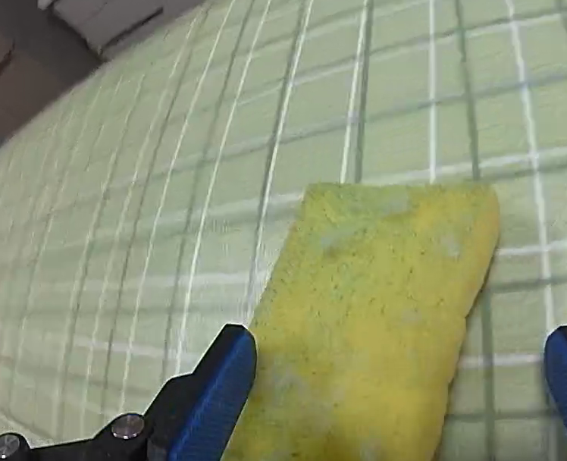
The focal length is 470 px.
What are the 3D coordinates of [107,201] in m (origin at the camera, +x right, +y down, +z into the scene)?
(-0.111, -0.017, 0.276)

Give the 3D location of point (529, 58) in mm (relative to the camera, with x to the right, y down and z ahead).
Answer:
(88, -64, 146)

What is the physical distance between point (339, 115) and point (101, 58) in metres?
2.18

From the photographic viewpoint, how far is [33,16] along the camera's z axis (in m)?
1.73

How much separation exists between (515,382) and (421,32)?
0.15m

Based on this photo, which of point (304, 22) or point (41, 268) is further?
point (41, 268)

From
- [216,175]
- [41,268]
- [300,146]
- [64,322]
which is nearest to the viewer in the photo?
[300,146]

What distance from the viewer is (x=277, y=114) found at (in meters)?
0.21

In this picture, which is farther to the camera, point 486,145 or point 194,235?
point 194,235

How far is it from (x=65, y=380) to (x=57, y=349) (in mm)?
23

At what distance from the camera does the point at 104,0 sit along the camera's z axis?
160.1 centimetres

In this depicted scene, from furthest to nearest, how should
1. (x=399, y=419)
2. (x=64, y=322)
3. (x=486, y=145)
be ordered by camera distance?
(x=64, y=322), (x=486, y=145), (x=399, y=419)

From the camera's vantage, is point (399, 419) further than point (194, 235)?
No

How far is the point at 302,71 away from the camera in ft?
0.71

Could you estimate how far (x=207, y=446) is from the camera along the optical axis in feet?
0.28

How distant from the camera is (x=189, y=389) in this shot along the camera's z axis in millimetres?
92

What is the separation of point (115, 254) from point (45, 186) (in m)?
0.17

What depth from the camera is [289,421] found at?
0.380 feet

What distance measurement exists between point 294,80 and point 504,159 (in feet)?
0.38

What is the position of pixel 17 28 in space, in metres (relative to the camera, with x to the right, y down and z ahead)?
(-1.228, -0.830, 1.667)

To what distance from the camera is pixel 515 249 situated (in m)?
0.12

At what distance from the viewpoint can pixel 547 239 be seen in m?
0.12
